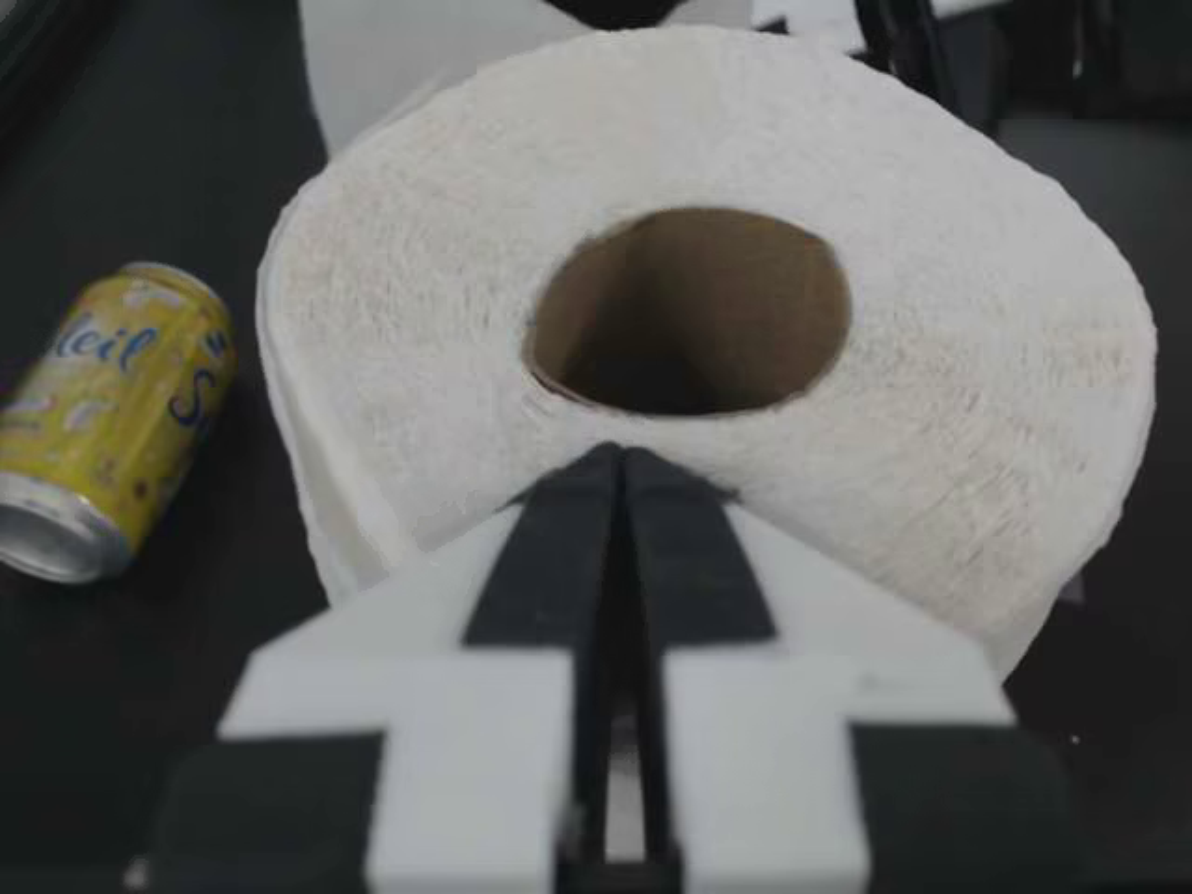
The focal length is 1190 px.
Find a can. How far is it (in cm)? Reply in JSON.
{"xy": [105, 423], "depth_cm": 39.4}
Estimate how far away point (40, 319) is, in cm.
48.8
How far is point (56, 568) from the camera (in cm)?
40.2
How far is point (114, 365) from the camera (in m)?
0.406
